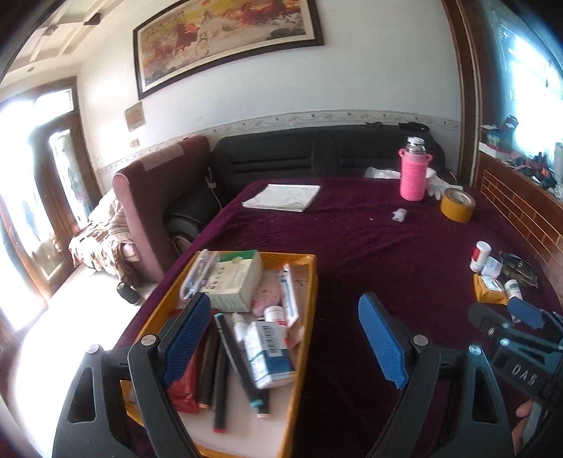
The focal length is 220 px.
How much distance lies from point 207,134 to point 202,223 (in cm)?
96.9

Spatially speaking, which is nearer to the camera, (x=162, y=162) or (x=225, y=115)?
(x=162, y=162)

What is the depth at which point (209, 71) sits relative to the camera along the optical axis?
4.533ft

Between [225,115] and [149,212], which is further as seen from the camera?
[225,115]

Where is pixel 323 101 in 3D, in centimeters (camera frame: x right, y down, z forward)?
(32.4, -107.2, 143.3)

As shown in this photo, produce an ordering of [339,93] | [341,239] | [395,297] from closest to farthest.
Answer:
[395,297] < [341,239] < [339,93]

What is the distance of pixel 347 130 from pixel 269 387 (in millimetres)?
1598

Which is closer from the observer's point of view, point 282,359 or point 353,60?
point 282,359

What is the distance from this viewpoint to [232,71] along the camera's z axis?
1.38m

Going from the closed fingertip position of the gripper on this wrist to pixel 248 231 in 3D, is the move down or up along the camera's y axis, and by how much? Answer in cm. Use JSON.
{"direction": "up", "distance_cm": 5.2}

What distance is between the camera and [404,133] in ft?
4.22

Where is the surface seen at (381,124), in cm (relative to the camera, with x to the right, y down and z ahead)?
(77.2, -87.8, 138.1)

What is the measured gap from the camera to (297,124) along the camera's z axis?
1578mm

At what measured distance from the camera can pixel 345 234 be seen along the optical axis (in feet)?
1.51

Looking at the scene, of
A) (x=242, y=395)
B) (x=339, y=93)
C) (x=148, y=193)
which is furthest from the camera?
(x=339, y=93)

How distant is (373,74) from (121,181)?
6.293 feet

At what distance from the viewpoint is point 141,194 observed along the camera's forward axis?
1.09 m

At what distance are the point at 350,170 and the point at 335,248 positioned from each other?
1153 millimetres

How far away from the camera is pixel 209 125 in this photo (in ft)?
5.52

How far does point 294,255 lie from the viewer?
35.7cm

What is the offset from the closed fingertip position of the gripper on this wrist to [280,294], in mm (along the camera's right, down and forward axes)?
(-3, 47, 175)

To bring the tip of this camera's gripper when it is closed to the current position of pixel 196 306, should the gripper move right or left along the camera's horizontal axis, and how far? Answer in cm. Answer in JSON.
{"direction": "left", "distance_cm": 4.2}

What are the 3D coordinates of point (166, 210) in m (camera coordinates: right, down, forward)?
(-0.784, -0.186, 1.314)

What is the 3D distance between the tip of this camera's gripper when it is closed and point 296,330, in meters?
0.15

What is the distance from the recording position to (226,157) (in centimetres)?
158.1

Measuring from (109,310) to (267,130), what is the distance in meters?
1.97

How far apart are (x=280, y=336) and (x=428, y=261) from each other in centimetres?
31.5
